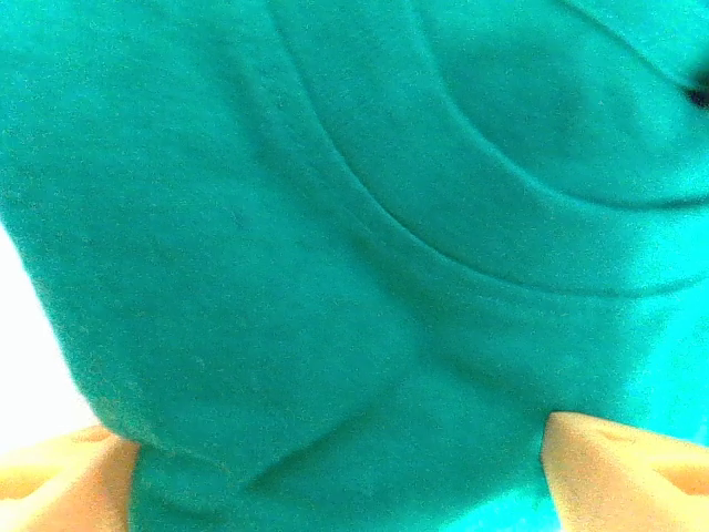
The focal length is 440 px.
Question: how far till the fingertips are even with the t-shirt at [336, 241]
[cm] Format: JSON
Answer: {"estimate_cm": 1.1}

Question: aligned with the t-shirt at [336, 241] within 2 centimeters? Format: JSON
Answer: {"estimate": false}

